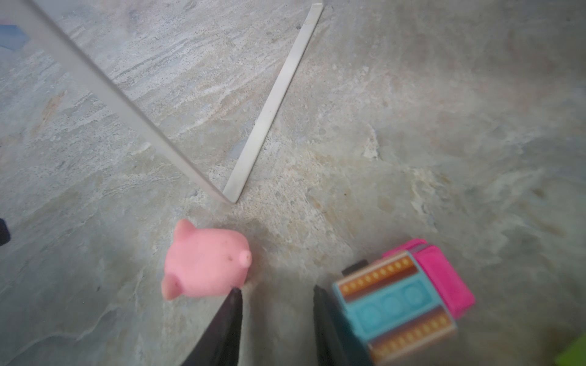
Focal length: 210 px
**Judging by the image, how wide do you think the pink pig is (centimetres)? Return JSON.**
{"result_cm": 3.9}

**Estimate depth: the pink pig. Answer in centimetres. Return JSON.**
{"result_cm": 9.3}

